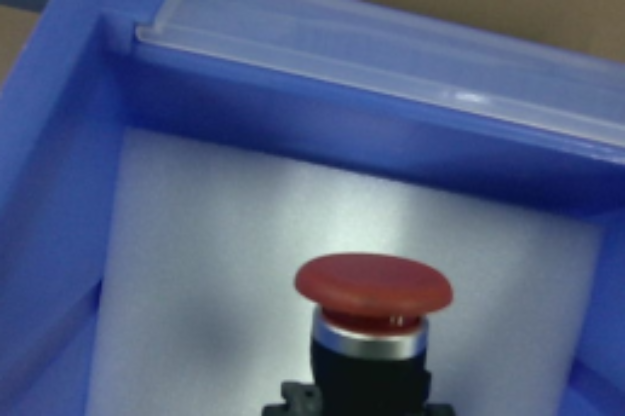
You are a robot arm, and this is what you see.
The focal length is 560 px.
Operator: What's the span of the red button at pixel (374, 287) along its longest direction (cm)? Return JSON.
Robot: {"value_cm": 3.9}
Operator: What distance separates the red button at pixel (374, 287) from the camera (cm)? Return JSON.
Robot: {"value_cm": 13.2}
